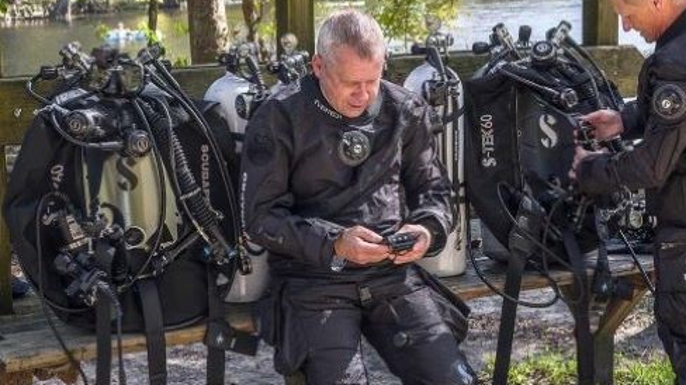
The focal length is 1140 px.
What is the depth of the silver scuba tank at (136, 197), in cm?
322.7
